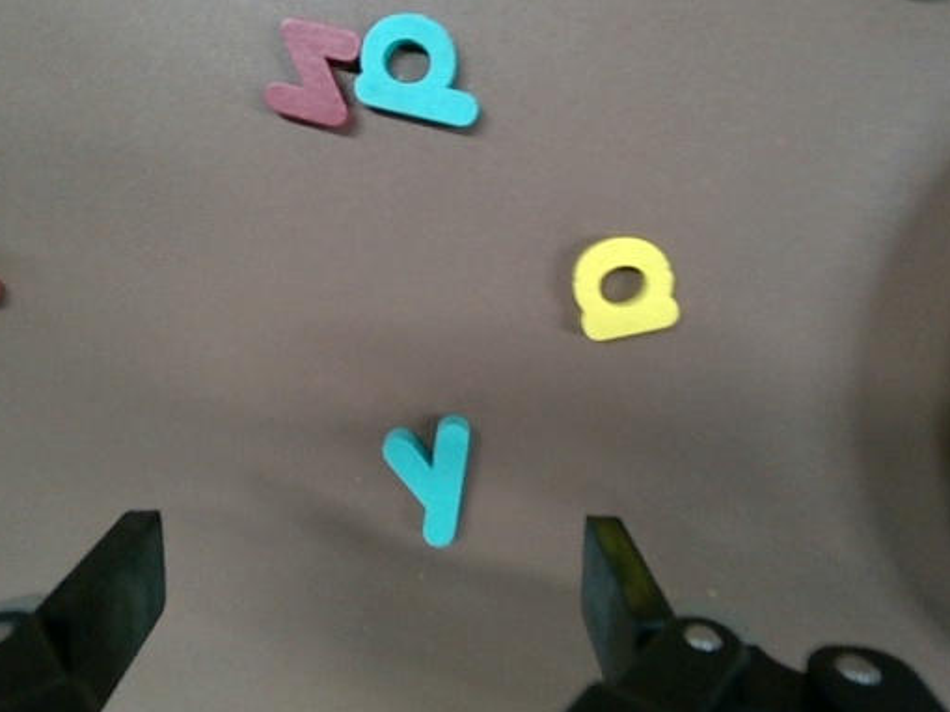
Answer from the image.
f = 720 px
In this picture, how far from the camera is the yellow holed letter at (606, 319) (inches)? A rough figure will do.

The yellow holed letter at (606, 319) sits about 7 in away.

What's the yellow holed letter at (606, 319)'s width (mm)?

Something like 25 mm.

